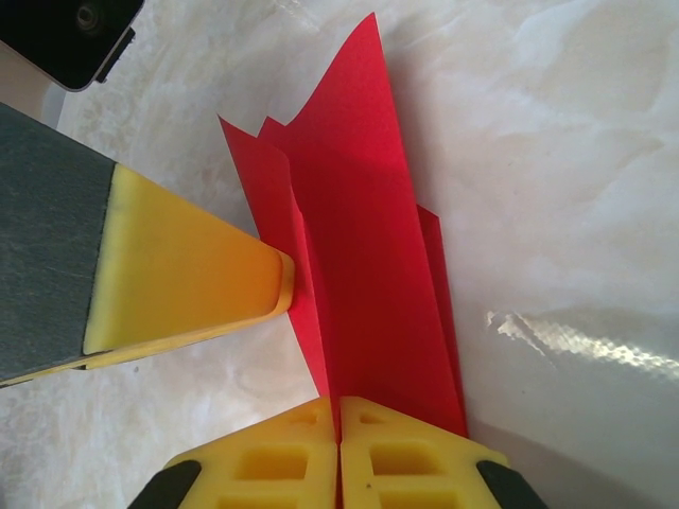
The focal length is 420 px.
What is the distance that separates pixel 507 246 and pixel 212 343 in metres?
0.115

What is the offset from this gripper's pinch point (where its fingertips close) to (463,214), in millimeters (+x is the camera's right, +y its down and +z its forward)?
(27, -45, 2)

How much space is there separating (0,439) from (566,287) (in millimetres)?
478

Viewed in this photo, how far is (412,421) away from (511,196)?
50 mm

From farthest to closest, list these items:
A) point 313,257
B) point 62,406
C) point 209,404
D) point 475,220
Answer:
point 62,406, point 209,404, point 313,257, point 475,220

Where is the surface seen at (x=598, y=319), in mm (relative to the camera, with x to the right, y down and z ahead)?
(45, 11, 72)

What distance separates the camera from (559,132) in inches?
3.29

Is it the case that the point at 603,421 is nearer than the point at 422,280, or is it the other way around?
the point at 603,421

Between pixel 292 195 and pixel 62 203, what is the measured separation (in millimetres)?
68

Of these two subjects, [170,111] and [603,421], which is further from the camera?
[170,111]

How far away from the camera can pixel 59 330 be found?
0.221 feet

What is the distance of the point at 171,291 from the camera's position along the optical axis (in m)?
0.080

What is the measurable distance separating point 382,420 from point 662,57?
0.083m

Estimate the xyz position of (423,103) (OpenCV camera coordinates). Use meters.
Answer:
(0.022, -0.041, 0.110)

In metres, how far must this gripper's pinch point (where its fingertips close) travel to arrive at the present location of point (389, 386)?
0.013

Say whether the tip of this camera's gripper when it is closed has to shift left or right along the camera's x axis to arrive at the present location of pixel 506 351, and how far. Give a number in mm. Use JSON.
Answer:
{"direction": "right", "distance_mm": 32}

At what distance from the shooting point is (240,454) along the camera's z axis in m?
0.067

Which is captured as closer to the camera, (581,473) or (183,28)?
(581,473)

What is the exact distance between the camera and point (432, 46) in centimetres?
11.2

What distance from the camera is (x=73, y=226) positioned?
0.070 meters

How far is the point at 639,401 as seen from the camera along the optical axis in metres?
0.066

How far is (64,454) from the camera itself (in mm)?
247

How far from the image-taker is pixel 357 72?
11.5 centimetres

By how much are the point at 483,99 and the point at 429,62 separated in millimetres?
23

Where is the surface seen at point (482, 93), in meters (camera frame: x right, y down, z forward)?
(0.034, -0.039, 0.098)

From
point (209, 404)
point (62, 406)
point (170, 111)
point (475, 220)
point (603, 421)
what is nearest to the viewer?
point (603, 421)

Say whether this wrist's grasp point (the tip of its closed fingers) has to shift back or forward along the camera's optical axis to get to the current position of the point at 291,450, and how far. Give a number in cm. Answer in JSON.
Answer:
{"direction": "back", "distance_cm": 2.3}
